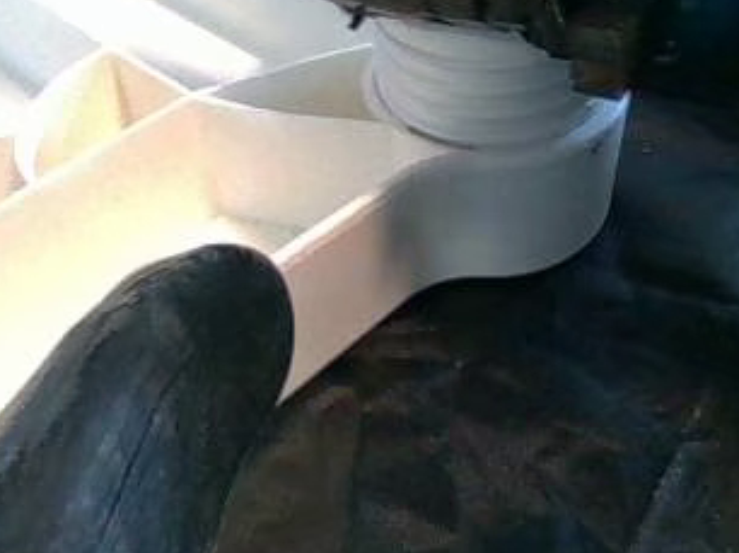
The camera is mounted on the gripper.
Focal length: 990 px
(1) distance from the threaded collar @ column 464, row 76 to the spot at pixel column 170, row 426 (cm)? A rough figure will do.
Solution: approx 13 centimetres
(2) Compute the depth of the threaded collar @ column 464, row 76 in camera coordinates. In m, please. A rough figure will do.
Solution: The depth is 0.19 metres.
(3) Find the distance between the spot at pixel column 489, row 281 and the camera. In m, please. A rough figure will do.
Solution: Looks like 0.21 metres.
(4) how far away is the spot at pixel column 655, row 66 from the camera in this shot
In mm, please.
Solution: That's 157 millimetres.
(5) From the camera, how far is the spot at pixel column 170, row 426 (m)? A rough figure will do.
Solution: Depth: 0.08 metres.
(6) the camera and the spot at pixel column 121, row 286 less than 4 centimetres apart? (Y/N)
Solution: N
